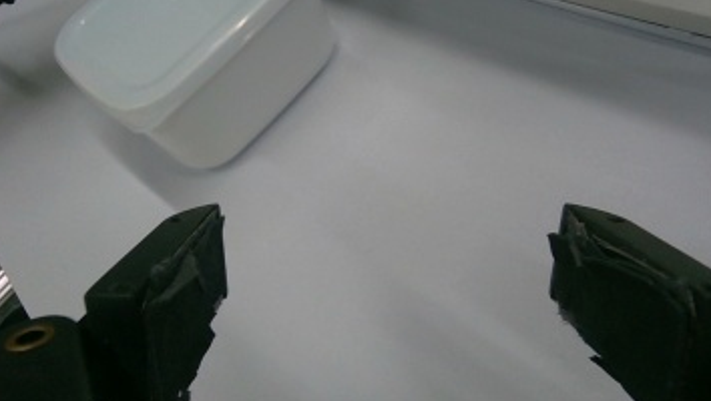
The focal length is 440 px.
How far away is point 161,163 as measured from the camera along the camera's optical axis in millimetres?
255

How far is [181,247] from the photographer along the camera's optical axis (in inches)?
3.06

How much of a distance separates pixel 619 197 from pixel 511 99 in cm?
6.6

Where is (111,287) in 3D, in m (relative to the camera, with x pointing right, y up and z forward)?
(-0.037, -0.013, 0.065)

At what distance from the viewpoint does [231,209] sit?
225mm

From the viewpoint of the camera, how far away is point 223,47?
0.191 m

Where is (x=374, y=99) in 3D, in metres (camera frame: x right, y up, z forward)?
(0.010, 0.054, 0.232)

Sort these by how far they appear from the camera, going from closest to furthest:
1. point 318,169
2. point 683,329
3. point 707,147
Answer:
1. point 683,329
2. point 707,147
3. point 318,169

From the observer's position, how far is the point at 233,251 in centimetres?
21.3

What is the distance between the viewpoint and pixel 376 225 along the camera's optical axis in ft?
0.651

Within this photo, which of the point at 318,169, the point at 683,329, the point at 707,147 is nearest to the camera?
the point at 683,329

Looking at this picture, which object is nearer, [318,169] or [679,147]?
[679,147]

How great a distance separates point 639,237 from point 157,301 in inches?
3.29

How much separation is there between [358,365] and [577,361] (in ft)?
0.262

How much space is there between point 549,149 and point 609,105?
0.110ft

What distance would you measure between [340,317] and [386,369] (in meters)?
0.029

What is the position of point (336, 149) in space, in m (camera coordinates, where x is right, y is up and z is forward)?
(-0.010, 0.026, 0.224)

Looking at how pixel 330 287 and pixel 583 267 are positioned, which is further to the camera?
pixel 330 287

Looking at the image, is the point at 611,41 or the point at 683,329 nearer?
the point at 683,329

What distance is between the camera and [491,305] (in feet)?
0.553

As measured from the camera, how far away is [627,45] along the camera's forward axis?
0.203 meters

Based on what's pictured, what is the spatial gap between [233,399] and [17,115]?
0.928 feet

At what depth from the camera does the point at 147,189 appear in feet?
0.815
